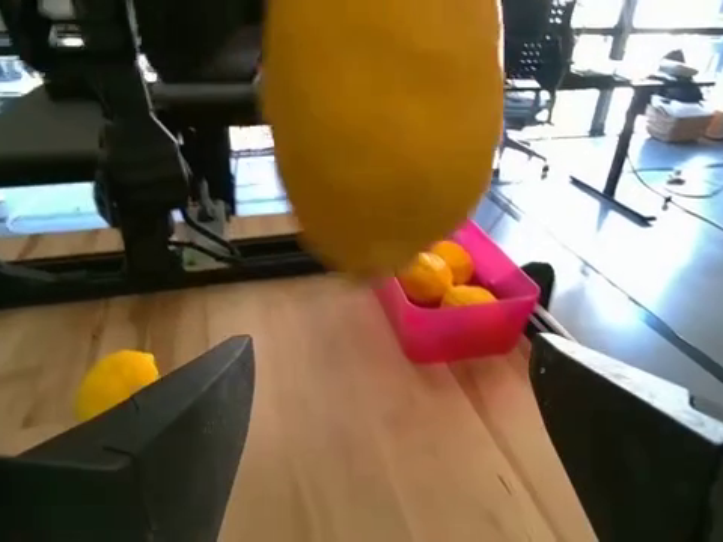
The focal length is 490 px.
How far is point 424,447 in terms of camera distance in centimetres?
37.1

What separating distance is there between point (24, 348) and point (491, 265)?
465mm

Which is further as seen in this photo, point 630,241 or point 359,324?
point 630,241

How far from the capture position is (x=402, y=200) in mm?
106

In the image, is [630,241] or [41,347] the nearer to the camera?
[41,347]

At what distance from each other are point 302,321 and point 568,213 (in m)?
2.865

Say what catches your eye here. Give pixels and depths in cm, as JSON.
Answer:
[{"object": "lemon", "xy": [383, 128], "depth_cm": 10.0}, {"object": "pink basket", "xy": [458, 315], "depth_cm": 41.9}]

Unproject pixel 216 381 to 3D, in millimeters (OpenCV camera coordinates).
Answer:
(-24, 18, 80)

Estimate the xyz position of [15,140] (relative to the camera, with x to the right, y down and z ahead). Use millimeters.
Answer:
(-568, -214, 791)

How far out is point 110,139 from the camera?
1.465 feet

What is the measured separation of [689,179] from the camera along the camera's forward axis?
11.535ft

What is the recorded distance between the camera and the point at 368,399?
1.354 ft

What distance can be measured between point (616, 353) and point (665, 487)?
2.028 metres

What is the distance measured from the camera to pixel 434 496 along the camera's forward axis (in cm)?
33.5

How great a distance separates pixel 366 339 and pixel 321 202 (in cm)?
38.0

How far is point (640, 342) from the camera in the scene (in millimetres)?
1910

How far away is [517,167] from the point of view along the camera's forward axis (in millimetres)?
3606

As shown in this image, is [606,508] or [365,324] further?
[365,324]
